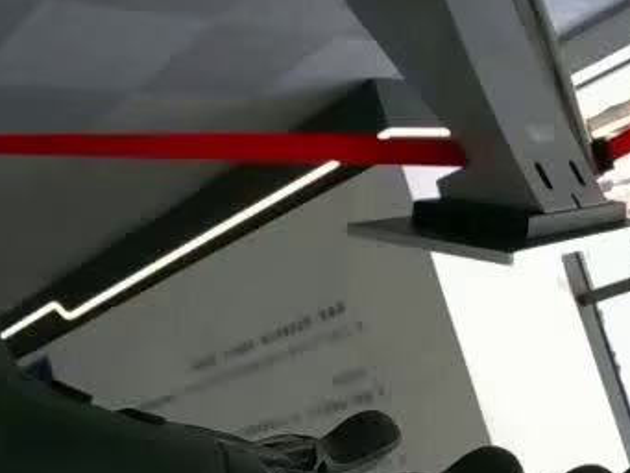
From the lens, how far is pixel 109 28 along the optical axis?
8.438 feet

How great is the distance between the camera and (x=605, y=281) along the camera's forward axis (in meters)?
3.90

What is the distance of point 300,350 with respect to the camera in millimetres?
3769

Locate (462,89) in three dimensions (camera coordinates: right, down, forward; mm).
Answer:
(233, -229, 1237)

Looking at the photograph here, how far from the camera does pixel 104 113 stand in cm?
325.2

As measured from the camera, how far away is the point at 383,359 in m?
3.46

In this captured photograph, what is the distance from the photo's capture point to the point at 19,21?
2417 millimetres

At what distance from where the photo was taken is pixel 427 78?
1.29m

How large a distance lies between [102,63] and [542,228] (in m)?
2.03

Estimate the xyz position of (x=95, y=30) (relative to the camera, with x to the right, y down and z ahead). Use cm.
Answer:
(-62.7, -60.4, 256.7)

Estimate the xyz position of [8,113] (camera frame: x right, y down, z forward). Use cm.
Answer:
(-102.3, -41.4, 302.3)

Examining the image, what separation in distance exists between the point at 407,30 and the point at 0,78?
1823 mm

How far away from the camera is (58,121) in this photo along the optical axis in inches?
125.92

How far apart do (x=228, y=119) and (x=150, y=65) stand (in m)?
0.76

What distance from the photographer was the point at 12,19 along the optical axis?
241.0 centimetres
